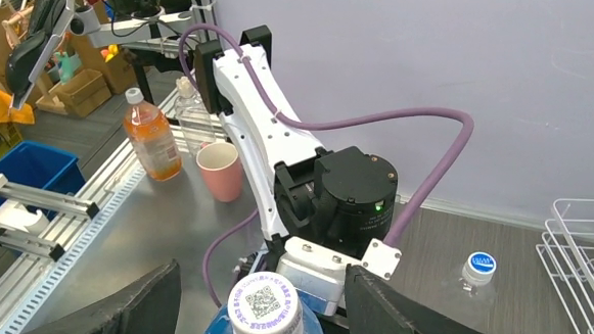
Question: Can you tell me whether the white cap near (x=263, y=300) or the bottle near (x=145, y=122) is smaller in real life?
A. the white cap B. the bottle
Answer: A

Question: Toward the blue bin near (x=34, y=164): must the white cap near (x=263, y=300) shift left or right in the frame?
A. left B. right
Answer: A

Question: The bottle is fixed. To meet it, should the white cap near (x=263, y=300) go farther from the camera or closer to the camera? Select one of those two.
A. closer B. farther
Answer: B

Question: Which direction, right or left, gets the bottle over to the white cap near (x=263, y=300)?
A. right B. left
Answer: A

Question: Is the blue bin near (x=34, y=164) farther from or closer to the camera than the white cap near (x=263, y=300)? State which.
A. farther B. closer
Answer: A

